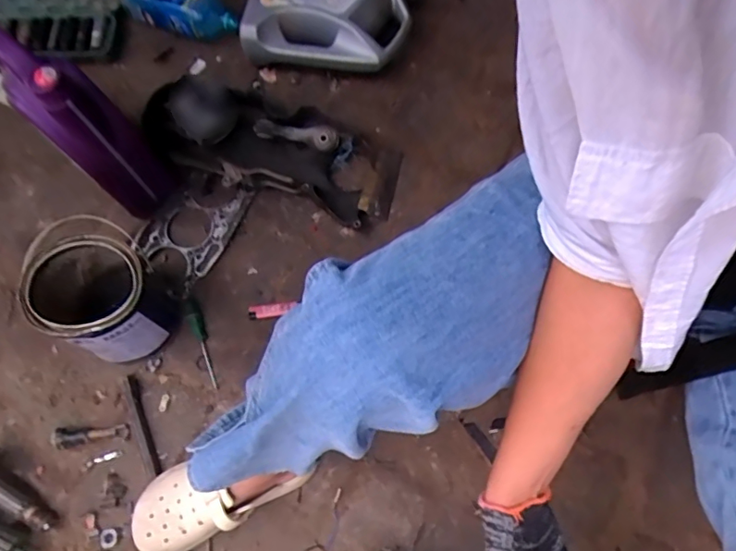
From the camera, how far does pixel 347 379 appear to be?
33.2cm

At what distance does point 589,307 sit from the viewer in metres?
0.386

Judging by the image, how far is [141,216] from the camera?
824mm

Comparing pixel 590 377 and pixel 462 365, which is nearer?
pixel 462 365

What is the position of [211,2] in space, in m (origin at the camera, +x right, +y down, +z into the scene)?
(-0.248, -0.432, 0.815)

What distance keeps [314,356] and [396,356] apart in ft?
0.172

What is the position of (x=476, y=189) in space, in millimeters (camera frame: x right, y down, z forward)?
(93, -74, 442)

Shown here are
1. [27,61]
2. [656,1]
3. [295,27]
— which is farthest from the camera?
[295,27]

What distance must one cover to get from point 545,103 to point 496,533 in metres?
0.339

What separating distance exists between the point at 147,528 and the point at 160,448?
113mm

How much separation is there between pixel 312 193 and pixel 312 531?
0.488m

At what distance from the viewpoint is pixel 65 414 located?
746 millimetres

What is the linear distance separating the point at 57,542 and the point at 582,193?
782 mm

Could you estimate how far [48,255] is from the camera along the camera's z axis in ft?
2.207

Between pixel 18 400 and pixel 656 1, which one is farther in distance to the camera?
pixel 18 400

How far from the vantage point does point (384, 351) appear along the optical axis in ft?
1.073

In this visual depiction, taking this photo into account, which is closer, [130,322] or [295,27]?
[130,322]

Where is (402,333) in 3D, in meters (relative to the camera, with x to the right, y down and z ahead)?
(0.022, 0.037, 0.332)

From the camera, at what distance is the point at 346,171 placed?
86.1 cm

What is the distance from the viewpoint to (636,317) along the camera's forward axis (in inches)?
15.13

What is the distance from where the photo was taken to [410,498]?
0.717 meters

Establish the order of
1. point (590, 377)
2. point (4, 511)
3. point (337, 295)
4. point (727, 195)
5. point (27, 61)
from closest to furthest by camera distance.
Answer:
point (727, 195)
point (337, 295)
point (590, 377)
point (27, 61)
point (4, 511)

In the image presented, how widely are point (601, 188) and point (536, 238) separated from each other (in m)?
0.112
